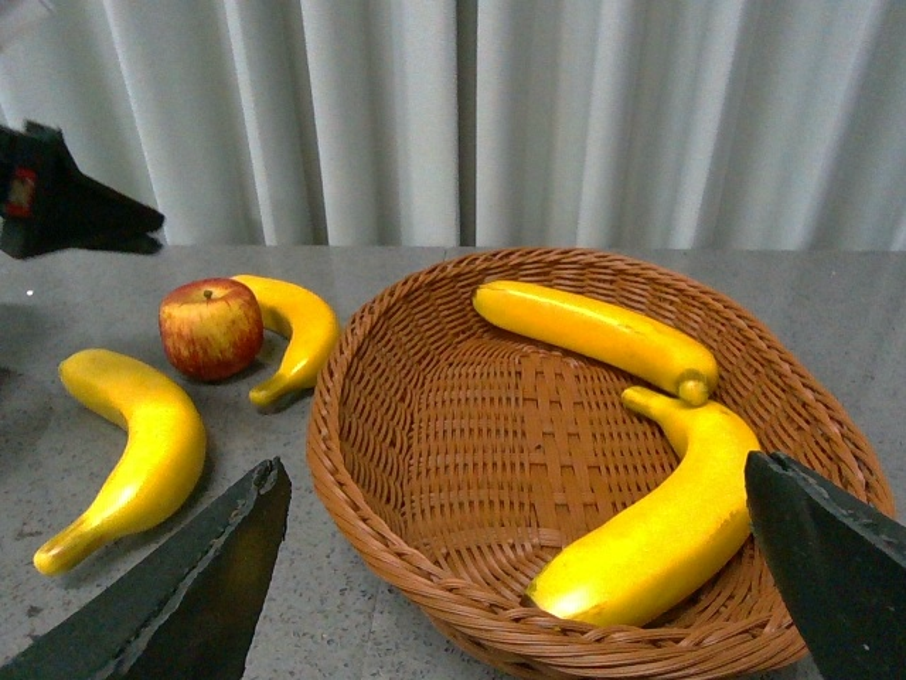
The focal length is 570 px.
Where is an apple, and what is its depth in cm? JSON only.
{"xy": [208, 318], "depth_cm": 37.7}
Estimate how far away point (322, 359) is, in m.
0.385
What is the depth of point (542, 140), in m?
0.614
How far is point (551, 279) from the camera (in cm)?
43.4
